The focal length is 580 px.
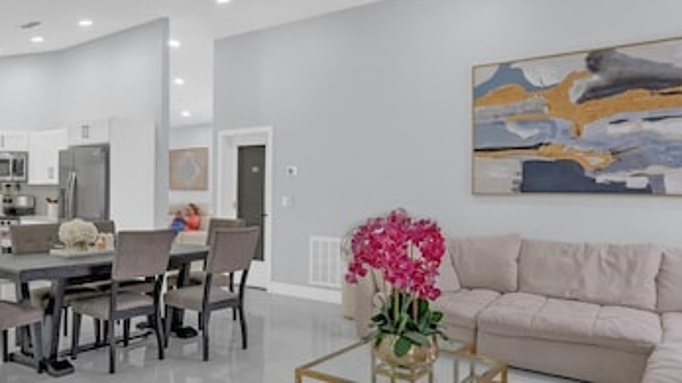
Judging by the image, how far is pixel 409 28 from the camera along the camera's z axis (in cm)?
557

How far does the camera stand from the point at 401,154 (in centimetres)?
561

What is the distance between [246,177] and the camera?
7185mm

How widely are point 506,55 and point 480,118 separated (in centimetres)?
56

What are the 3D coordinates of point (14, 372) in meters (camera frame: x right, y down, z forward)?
(-2.15, 1.19, 3.66)

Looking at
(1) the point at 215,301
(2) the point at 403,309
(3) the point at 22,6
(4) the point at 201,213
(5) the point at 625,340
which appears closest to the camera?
(2) the point at 403,309

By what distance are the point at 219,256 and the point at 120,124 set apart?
2487mm

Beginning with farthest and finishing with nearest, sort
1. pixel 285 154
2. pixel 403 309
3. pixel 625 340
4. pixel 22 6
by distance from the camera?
pixel 285 154
pixel 22 6
pixel 625 340
pixel 403 309

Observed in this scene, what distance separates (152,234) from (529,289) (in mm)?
2780

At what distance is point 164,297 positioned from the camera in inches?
169

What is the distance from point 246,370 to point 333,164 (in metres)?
2.72

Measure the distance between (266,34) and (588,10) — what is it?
3.40m

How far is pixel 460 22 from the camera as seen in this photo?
5.27m

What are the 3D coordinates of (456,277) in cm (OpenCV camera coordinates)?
(91, 69, 473)

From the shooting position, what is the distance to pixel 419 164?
5.51 meters

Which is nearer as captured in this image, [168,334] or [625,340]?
[625,340]

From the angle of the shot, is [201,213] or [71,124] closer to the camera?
[71,124]

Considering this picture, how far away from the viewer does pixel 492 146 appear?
199 inches

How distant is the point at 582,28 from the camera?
185 inches

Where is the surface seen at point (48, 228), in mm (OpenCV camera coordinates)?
(-2370, 301, 4510)

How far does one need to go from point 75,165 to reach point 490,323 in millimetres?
4636

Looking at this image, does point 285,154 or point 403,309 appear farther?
point 285,154

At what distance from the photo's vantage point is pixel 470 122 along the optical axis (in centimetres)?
521
